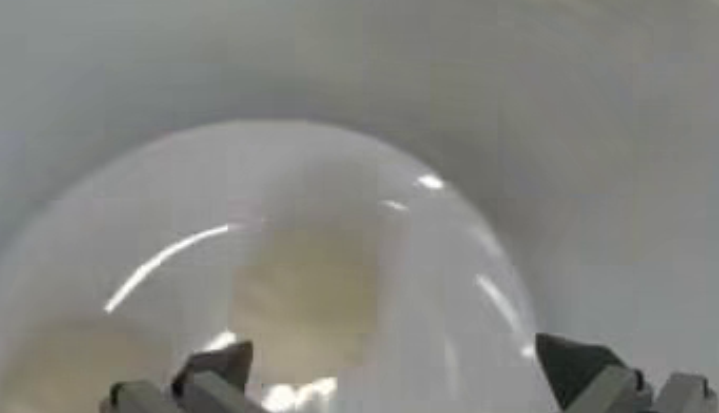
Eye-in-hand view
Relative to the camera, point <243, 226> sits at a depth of 36 centimetres.
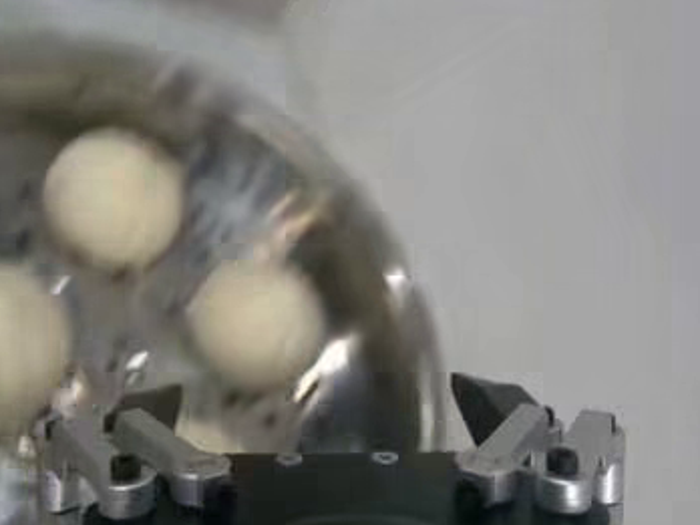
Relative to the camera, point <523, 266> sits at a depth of 55 centimetres.
